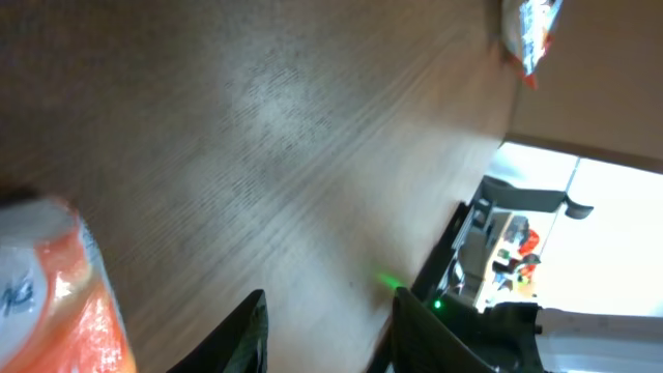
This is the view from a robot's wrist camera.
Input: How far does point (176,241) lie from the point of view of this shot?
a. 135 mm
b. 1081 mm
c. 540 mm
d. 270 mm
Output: a.
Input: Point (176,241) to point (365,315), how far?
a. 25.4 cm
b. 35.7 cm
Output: a.
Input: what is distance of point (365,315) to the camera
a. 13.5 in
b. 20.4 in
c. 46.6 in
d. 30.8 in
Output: a.
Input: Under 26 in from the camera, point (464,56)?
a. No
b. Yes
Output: b.
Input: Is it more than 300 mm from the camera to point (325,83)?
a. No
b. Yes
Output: a.
